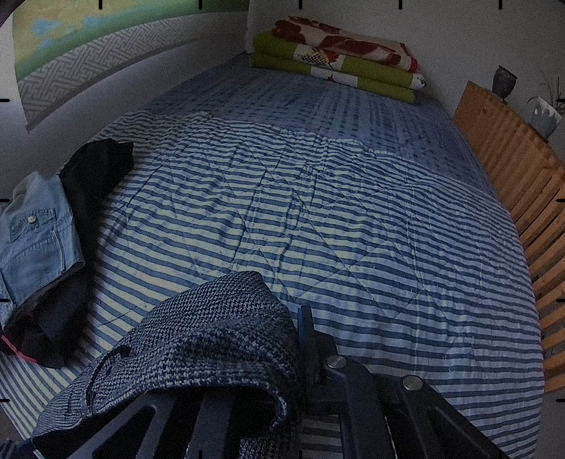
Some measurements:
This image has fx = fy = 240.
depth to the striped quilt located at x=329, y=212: 45 cm
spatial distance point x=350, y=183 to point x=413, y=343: 34 cm
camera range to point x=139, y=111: 73 cm
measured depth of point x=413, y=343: 30 cm
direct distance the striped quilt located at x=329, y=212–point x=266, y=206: 12 cm
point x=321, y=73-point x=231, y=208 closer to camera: point x=231, y=208
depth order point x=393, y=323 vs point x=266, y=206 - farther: point x=266, y=206
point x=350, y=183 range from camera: 51 cm
